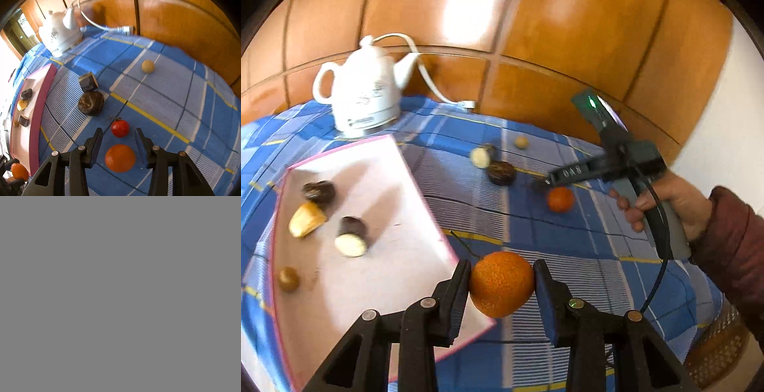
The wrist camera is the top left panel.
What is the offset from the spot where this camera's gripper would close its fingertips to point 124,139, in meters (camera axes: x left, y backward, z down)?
(-0.007, -0.005, 0.015)

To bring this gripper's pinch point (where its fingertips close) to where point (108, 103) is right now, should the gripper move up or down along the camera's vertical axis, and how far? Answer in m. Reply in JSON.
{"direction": "up", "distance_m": 0.040}

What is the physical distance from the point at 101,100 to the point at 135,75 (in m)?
0.083

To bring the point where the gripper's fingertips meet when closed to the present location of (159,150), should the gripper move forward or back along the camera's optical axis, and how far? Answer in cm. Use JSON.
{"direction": "back", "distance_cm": 5.8}

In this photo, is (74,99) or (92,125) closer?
(92,125)

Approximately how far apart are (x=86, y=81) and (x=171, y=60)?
0.193 meters

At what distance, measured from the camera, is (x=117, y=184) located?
0.106 m

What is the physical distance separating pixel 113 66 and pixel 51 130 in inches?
7.35

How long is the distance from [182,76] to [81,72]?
8.84 inches

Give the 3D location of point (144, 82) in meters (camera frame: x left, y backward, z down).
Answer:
(-0.047, -0.164, -0.042)

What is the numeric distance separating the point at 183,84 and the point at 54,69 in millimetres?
327

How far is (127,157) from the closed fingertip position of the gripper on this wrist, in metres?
0.042

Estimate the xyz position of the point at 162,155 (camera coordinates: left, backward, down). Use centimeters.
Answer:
(-3.7, -6.4, 4.2)

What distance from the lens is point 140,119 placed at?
0.141 m

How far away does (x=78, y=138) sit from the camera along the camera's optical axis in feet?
0.462

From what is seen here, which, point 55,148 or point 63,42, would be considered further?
point 63,42

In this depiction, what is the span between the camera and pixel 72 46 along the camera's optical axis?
0.820 feet

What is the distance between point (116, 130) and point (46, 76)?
0.220 m

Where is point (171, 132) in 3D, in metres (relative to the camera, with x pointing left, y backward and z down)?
(-0.083, -0.126, 0.043)

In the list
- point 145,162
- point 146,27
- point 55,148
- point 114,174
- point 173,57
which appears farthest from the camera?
point 146,27

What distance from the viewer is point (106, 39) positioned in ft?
0.779

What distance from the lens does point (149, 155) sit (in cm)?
6.8

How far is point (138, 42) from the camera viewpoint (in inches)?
8.47

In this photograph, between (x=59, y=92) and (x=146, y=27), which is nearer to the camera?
(x=59, y=92)

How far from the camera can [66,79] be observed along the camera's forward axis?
0.192m

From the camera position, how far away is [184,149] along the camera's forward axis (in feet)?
0.363

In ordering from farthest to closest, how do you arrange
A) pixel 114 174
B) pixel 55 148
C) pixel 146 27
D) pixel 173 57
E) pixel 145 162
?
1. pixel 146 27
2. pixel 173 57
3. pixel 55 148
4. pixel 114 174
5. pixel 145 162
